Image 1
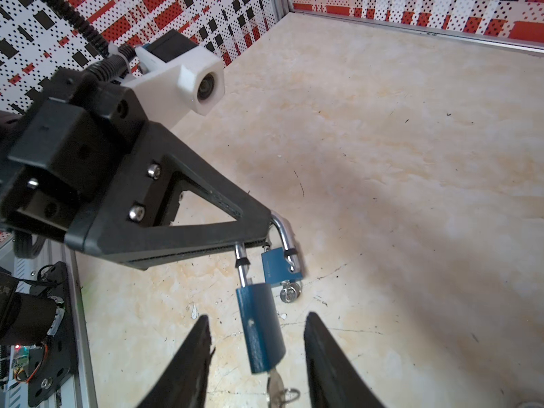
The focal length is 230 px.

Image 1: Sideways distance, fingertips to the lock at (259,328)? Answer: Right: 0.4 cm
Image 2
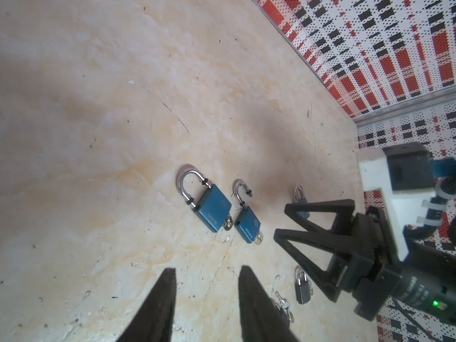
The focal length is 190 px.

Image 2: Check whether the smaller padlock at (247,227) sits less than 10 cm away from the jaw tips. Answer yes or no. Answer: No
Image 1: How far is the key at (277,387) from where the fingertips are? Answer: Around 2.2 cm
